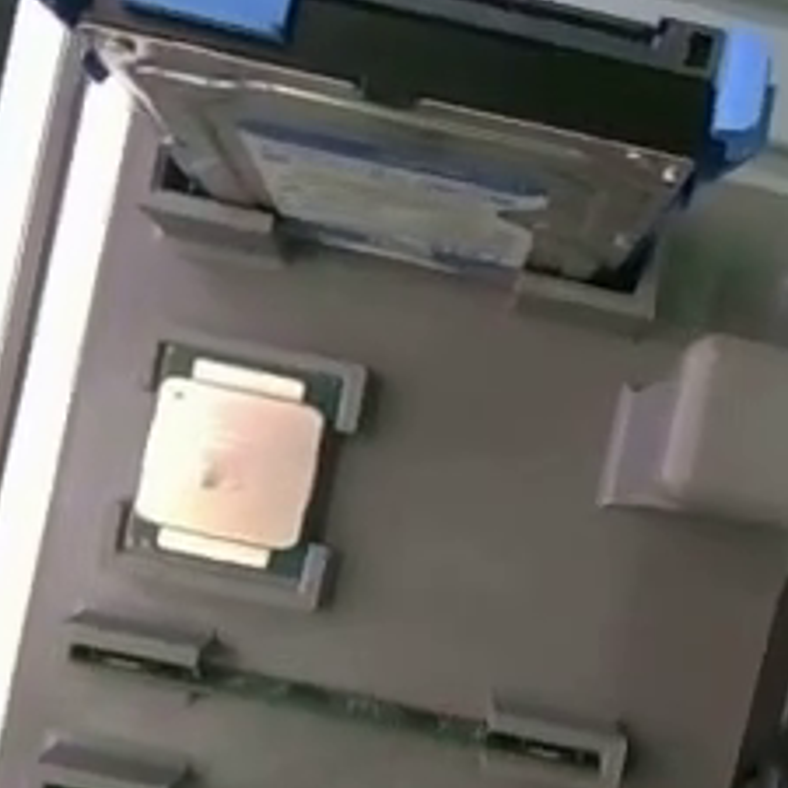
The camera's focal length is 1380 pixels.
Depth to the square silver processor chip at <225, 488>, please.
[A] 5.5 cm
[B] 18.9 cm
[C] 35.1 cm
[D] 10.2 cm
C
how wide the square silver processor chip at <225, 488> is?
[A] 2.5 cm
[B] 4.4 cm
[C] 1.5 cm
B
